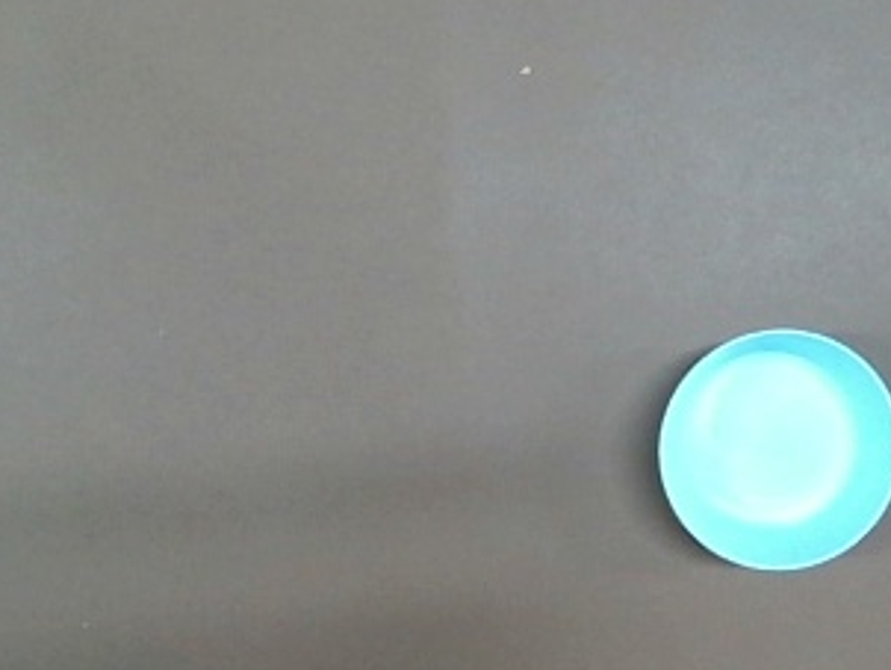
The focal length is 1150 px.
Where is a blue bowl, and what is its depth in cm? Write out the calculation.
Position in the image: (780, 438)
Endpoints: (780, 332), (780, 568)
Size in the image = 568 − 332 = 236 px
True size ≈ 12.2 cm
Depth = focal length × true size ÷ size in the image = 1150 × 12.2 ÷ 236 = 59.4 cm
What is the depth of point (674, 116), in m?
0.585
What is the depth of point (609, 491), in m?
0.610
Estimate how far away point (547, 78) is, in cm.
58.2
